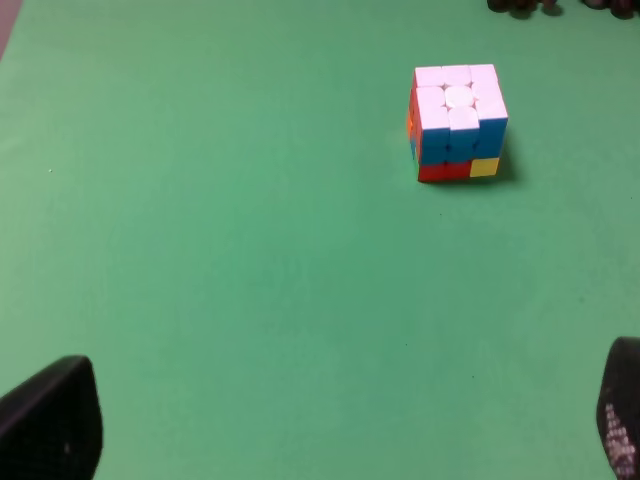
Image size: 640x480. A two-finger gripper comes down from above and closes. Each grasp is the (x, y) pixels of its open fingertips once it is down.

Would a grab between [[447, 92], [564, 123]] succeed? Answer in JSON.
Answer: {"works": false, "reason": "finger_hits_object"}

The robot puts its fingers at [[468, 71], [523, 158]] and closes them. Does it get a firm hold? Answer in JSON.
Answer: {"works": true}

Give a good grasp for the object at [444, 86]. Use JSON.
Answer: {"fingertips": [[392, 118], [509, 125]]}

